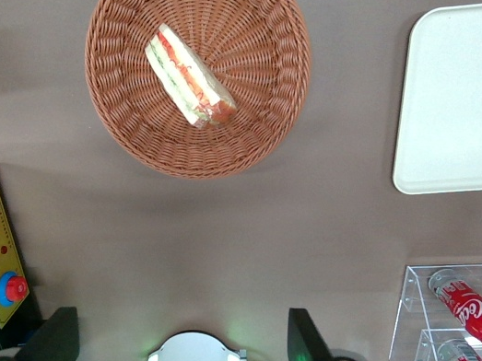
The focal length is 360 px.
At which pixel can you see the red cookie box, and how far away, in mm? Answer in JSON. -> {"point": null, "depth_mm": null}
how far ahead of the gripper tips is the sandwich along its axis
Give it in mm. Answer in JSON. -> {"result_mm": 291}
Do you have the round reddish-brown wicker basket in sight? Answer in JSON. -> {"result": true}
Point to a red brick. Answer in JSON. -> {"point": null}
